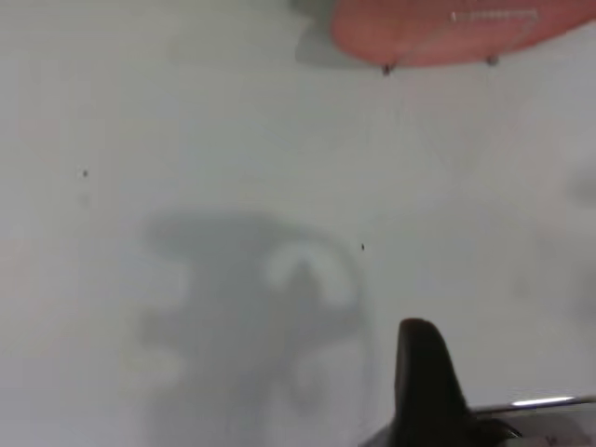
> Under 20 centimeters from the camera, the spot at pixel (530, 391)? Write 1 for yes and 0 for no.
0
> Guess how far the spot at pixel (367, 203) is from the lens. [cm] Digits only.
37.1
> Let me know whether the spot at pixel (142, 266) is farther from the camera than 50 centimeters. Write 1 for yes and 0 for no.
0
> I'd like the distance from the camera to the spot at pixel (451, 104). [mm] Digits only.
381
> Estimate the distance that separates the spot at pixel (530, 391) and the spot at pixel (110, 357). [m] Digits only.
0.263
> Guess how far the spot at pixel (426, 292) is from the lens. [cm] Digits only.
36.3
